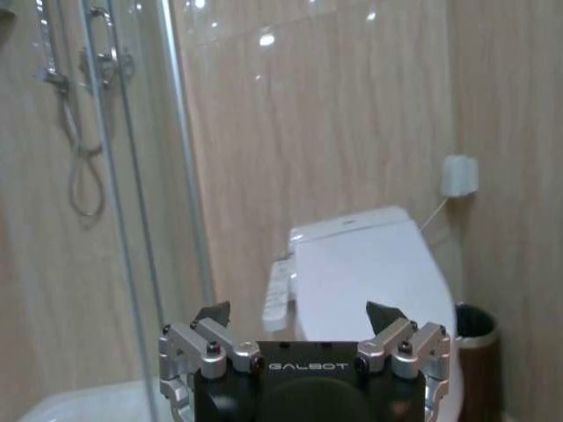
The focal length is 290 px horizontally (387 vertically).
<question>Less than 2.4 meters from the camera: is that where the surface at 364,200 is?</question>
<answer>Yes</answer>
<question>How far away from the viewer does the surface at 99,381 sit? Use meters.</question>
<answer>~1.35 meters</answer>
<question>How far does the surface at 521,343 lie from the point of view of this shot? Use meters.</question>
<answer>~0.92 meters</answer>
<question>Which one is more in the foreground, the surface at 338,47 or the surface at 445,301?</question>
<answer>The surface at 445,301</answer>
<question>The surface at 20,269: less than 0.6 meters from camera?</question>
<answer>No</answer>
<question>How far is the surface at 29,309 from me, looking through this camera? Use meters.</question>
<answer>~1.32 meters</answer>
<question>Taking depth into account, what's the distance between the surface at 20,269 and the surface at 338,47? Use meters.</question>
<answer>~1.60 meters</answer>
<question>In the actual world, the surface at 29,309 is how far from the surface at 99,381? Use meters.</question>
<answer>~0.41 meters</answer>
